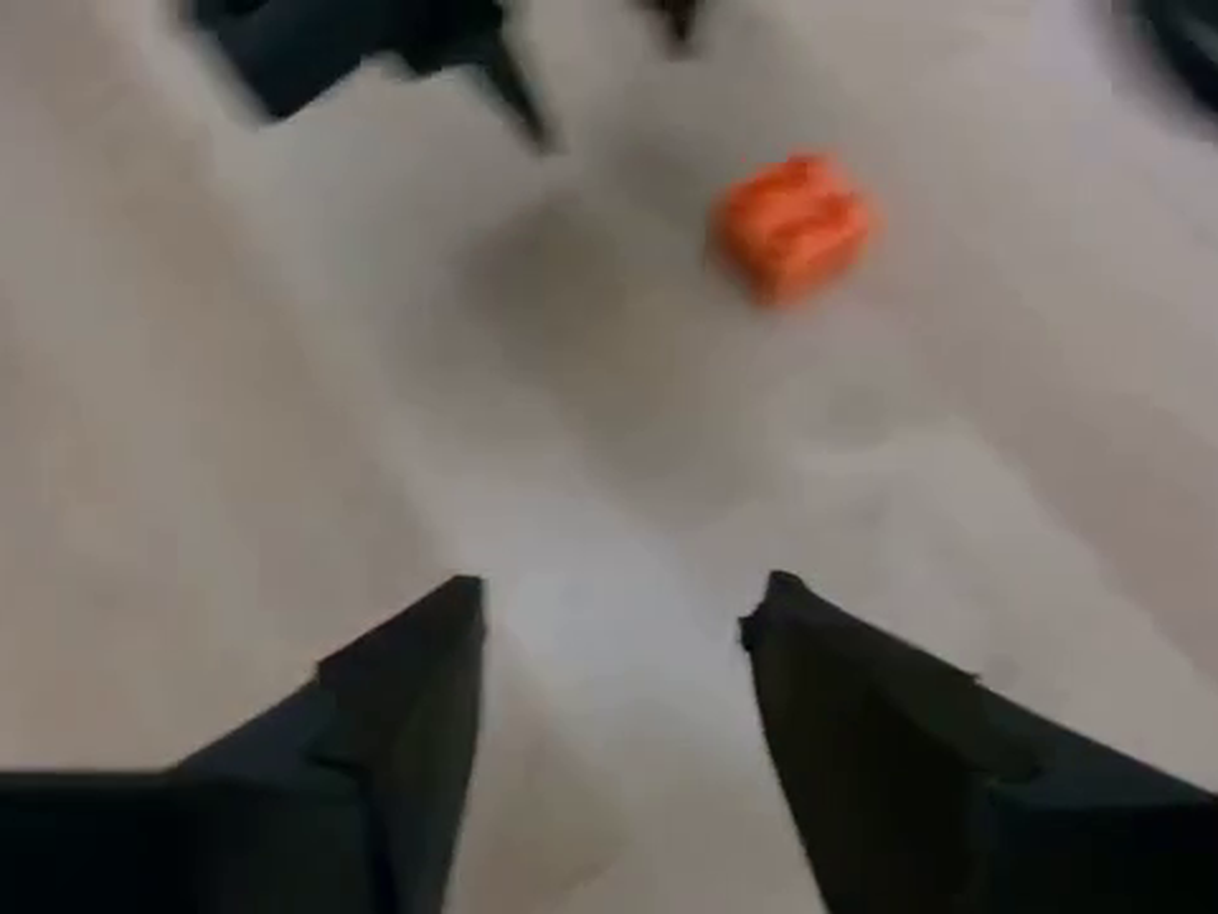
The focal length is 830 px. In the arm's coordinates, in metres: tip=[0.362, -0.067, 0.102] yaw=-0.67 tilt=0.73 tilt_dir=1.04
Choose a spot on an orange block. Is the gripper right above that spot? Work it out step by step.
Orange block: at (792, 219)
Where the gripper would land: (639, 682)
Error right in the picture ≈ 0.047 m
Error up in the picture ≈ 0.124 m
Picture right, in the arm's axes = (cos(yaw), sin(yaw)) = (cos(-0.67), sin(-0.67)) = (0.784, -0.621)
Picture up, in the arm's axes = (-sin(yaw), cos(yaw)) = (0.621, 0.784)
Move = error right * picture right + error up * picture up = 0.047 * (0.784, -0.621) + 0.124 * (0.621, 0.784) = (0.114, 0.068) m
Goal = tip + move = (0.362, -0.067) + (0.114, 0.068) = (0.476, 0.001) m
Length of the move = sqrt(0.114^2 + 0.068^2) = 0.133 m
Lined up (within 0.02 m)? 0.133 >= 0.02, so no
